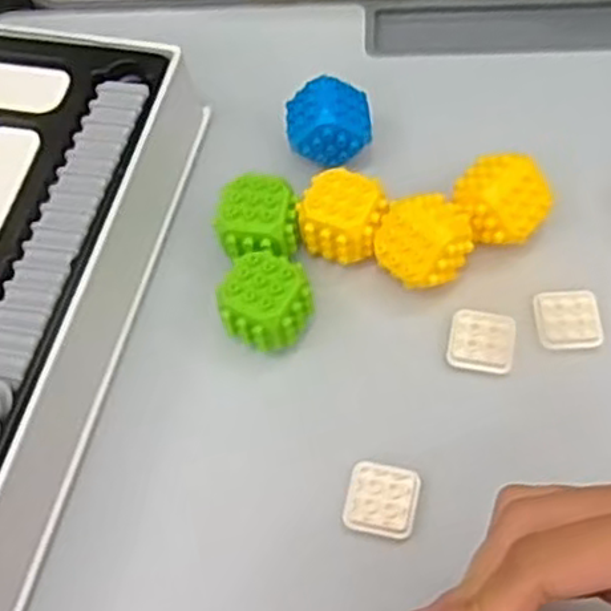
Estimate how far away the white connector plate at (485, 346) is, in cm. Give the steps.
Edge pixels: (447, 336), (516, 347)
Actual size: about 3.0 cm
Apparent size = sqrt((516 - 447)^2 + (347 - 336)^2) = 70 px
Focal length: about 870 px
Distance from the camera = focal length * actual size / apparent size = 870 * 3.0 / 70 = 37.3 cm
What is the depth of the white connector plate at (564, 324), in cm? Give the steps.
Edge pixels: (534, 320), (601, 320)
Actual size: about 3.0 cm
Apparent size = 601 - 534 = 67 px
Distance from the camera = focal length * actual size / apparent size = 870 * 3.0 / 67 = 39.0 cm
